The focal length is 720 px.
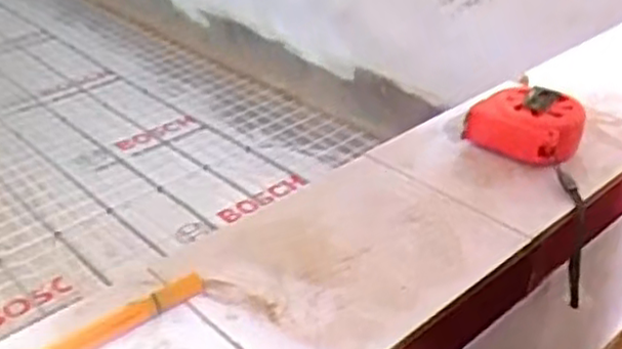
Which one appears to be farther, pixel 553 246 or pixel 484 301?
pixel 553 246

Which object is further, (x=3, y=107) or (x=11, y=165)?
(x=3, y=107)

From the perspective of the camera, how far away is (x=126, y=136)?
9.405 ft

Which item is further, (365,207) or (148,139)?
(148,139)

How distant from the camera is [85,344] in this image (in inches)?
15.13

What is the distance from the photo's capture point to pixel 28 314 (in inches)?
66.65

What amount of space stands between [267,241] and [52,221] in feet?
5.834

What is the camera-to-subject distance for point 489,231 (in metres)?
0.495

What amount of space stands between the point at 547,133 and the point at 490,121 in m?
0.047

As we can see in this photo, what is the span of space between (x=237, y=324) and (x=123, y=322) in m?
0.063

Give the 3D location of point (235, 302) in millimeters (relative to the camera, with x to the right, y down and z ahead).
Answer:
(-45, 76, 426)

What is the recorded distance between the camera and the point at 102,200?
7.352 feet

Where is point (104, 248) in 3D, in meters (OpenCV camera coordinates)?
(-0.552, 0.197, 1.911)

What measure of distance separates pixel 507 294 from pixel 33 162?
2119 mm

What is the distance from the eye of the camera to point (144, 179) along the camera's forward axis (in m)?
2.374

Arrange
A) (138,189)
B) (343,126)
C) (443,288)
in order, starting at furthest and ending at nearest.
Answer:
1. (343,126)
2. (138,189)
3. (443,288)

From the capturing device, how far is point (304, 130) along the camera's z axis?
2847 millimetres

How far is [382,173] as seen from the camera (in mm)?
554

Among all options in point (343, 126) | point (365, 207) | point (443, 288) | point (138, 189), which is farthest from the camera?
point (343, 126)

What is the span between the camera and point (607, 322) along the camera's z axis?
72.3cm

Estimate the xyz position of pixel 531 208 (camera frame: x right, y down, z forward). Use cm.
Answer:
(15.6, 2.4, 51.4)

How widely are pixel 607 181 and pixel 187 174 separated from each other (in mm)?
1975

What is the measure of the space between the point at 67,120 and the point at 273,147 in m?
0.812
